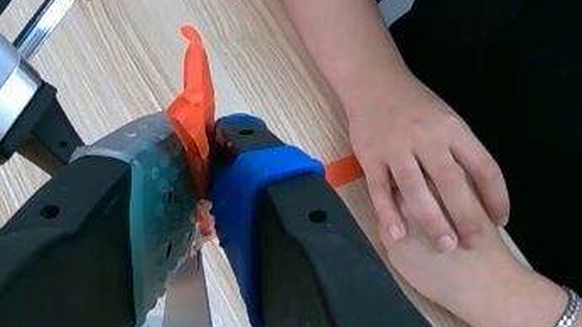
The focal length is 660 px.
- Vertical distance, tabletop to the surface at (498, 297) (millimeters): 46
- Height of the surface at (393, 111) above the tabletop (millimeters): 56
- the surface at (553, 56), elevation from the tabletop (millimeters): 92
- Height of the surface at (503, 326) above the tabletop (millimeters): 37
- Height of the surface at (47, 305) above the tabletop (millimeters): 310
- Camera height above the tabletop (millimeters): 392
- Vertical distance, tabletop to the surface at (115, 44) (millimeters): 0
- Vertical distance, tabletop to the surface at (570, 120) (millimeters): 64
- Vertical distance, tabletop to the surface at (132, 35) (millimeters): 0
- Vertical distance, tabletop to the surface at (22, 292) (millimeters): 316
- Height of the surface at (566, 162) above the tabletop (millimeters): 31
